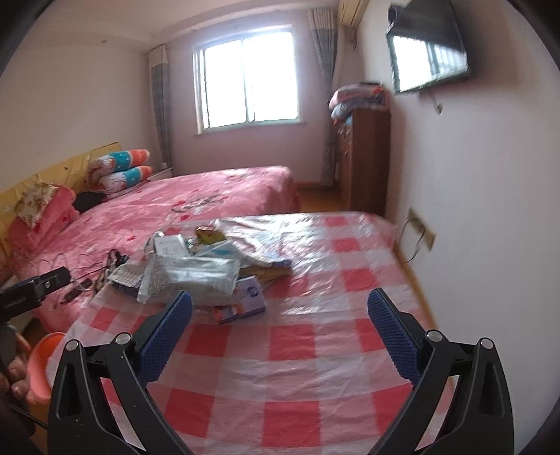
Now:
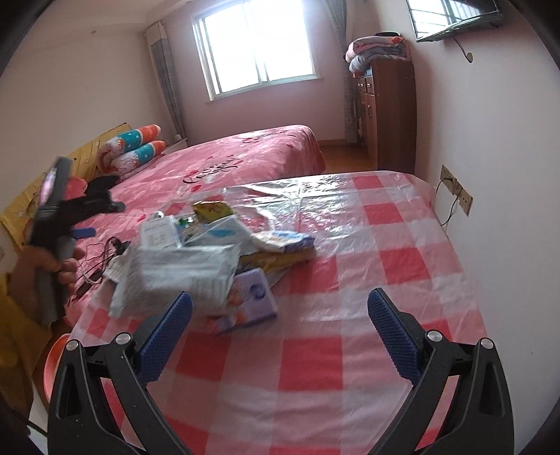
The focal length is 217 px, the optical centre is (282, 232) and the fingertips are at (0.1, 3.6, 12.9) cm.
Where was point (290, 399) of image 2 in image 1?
[278, 366]
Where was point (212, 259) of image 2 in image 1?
[221, 266]
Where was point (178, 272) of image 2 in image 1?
[196, 273]
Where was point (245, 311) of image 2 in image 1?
[243, 304]
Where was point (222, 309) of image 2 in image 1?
[230, 300]
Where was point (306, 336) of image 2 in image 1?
[287, 324]
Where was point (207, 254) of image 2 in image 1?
[216, 263]
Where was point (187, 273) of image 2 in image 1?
[204, 274]
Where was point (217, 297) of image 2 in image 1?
[226, 291]
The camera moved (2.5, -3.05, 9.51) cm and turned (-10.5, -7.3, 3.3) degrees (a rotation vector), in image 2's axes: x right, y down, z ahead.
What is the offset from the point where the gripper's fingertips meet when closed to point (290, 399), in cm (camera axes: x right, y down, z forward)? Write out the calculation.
Same point in image 1: (278, 366)
Lens distortion: too large to triangulate
Estimated depth ≈ 14.3 cm
Right of the camera ≈ 0.7 cm
Down from the camera ≈ 14.2 cm
From the fingertips = (right, down, depth) - fingertips = (0.7, 14.2, 14.3) - (0.1, 3.6, 12.9) = (0.6, 10.6, 1.4) cm
If I closed now, would that point be between the fingertips? no
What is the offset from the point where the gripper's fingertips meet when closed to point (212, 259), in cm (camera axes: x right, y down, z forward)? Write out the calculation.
Same point in image 1: (221, 266)
Lens distortion: small
With the camera's turn undone = (221, 266) rotated by (10.5, 7.3, -3.3) degrees = (251, 228)
Disparity in x = 251 - 212 = 39 px
Pixels from centre = 251 - 282 = -31 px
Depth = (focal length * move right - pixels from centre * move ahead) / disparity = (217 * 2.5 - (-31) * 9.51) / 39 = (542.5 - (-294.81)) / 39 = 837.31 / 39 = 21.5 cm
Right of the camera ≈ -7.2 cm
Down from the camera ≈ 2.8 cm
From the fingertips = (right, down, depth) - fingertips = (-7.2, 2.8, 21.5) - (0.1, 3.6, 12.9) = (-7.3, -0.8, 8.6) cm
If I closed now, would that point be between the fingertips? no
